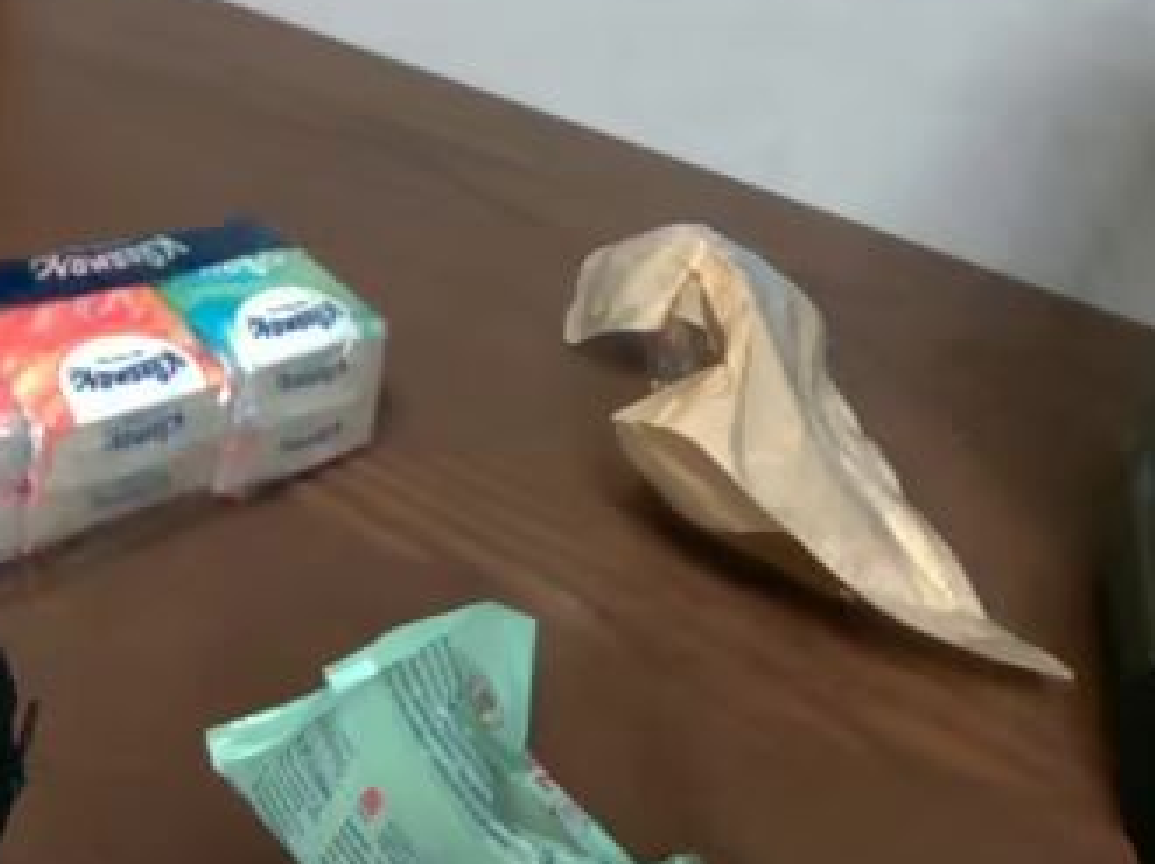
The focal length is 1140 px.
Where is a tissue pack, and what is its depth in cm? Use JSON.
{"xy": [106, 365], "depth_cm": 29.6}
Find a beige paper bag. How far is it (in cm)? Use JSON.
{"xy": [750, 449], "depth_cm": 34.2}
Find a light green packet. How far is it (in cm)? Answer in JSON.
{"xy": [386, 771], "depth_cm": 23.6}
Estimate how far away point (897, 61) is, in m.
0.579
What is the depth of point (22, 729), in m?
0.266
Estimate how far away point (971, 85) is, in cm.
57.3
